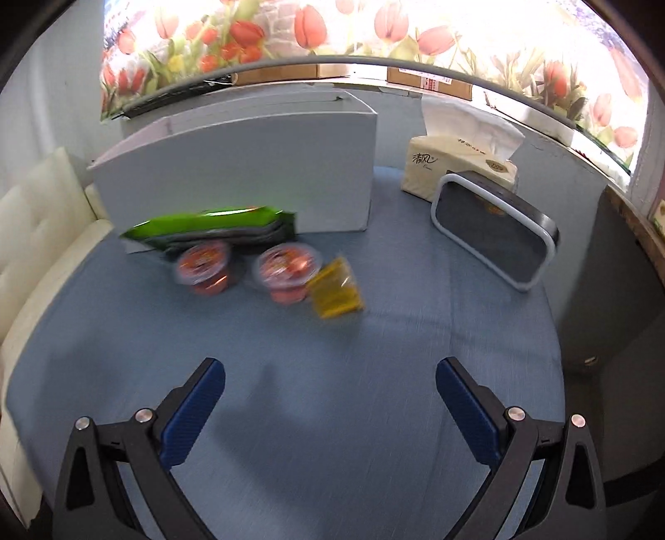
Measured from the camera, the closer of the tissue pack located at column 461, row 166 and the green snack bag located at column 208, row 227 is the green snack bag.
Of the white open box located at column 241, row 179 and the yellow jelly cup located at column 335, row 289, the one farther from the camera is the white open box.
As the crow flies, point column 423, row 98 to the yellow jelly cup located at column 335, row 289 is 0.254m.
